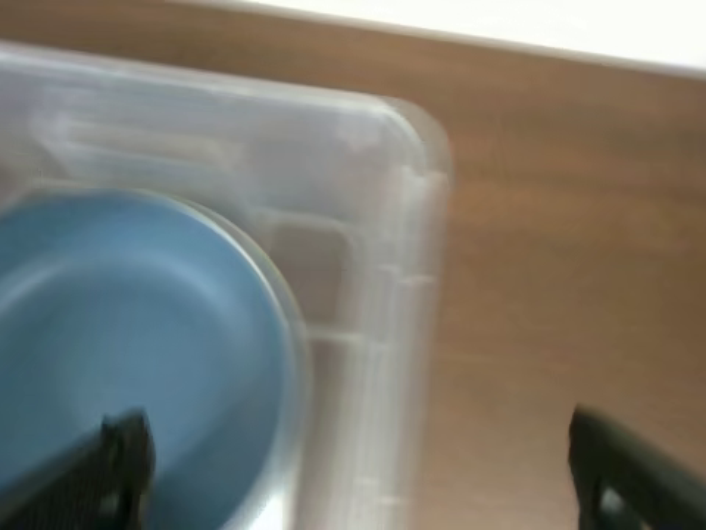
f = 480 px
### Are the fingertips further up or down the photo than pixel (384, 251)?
The fingertips are further down in the photo.

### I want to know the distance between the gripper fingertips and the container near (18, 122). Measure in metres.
Close to 0.252 metres.

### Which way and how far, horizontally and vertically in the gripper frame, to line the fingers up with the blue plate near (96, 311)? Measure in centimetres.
The gripper should go 15.3 centimetres to the left and 7.4 centimetres down.

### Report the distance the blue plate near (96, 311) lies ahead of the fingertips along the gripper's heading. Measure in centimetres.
17.5 centimetres forward.

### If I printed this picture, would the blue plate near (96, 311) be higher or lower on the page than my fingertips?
In the picture, the blue plate near (96, 311) appears higher than the fingertips.

